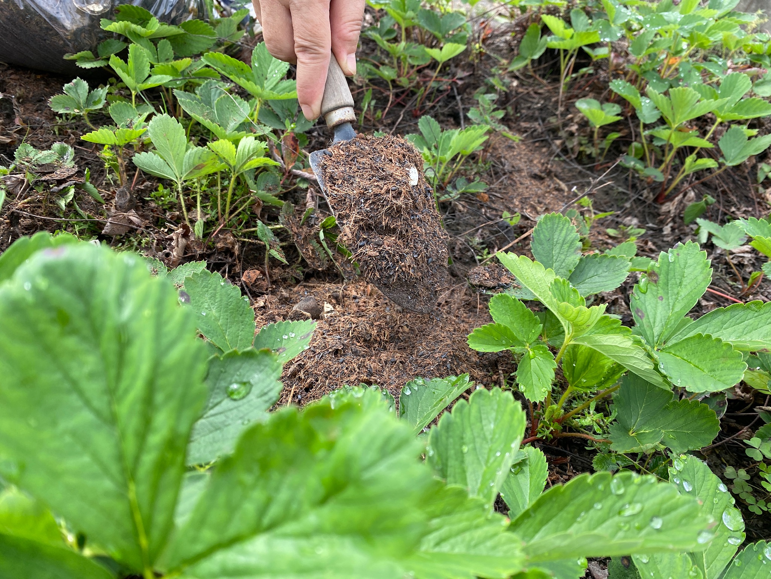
Which lies at the greater depth: the green strawberry leaf at pixel column 609, row 518 or the garden trowel at pixel column 342, row 133?
(A) the garden trowel
(B) the green strawberry leaf
Answer: A
teleop here, will the soil clump at pixel column 388, row 217 fit between the pads at 160 mm open?
(A) Yes
(B) No
Answer: A
Planning a pinch grasp on the garden trowel at pixel column 342, row 133: how wide is it?
(A) 83 mm
(B) 38 mm
Answer: A
Camera-to-soil clump at pixel column 388, row 217 range?
(A) 669 mm
(B) 434 mm
Answer: B
Please report the distance between the lens and the strawberry plant at pixel column 175, row 155.
(A) 424 mm
(B) 155 mm
(C) 256 mm
Answer: A
